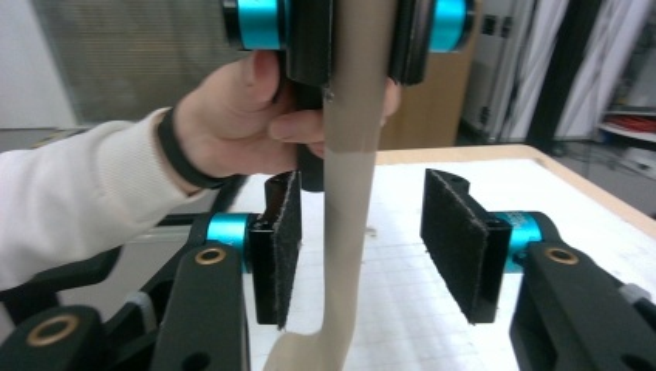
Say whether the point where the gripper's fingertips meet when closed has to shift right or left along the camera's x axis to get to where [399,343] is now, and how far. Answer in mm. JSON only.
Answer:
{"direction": "right", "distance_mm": 51}

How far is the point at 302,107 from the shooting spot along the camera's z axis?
0.181 metres

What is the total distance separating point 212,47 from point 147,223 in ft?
7.958

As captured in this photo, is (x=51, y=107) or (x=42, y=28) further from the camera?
(x=51, y=107)

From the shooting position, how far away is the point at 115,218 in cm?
23.6

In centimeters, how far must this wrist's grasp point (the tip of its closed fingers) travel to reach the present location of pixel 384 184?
40.8

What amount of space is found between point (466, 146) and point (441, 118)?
359mm

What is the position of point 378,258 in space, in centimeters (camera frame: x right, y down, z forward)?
(5.5, 8.1, 36.8)

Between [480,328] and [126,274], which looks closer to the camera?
[480,328]

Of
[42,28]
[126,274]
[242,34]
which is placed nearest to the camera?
[242,34]

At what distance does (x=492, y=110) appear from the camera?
79.84 inches

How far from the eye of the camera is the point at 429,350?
0.272 meters

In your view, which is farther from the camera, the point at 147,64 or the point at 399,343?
the point at 147,64

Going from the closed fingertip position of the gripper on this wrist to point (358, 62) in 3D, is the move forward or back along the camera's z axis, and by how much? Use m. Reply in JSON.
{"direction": "back", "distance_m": 0.021}

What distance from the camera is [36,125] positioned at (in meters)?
2.313

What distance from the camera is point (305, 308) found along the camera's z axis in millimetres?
308

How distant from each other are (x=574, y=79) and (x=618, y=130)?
4.904ft

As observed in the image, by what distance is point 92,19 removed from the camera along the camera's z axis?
211.3 centimetres

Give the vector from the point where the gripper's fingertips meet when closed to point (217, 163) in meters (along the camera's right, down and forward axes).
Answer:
(-0.079, -0.020, 0.101)

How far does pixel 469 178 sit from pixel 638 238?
212 mm

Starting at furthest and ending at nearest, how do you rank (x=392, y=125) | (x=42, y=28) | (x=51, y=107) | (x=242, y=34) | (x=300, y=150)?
(x=51, y=107)
(x=42, y=28)
(x=392, y=125)
(x=300, y=150)
(x=242, y=34)

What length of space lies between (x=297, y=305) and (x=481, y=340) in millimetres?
161

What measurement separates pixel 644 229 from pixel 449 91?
1568mm

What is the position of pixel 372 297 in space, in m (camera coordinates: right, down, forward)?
(0.042, 0.108, 0.321)

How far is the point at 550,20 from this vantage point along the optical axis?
3.833 feet

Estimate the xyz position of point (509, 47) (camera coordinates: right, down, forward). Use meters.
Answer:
(1.001, -0.759, 1.838)

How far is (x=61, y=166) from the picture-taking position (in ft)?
0.738
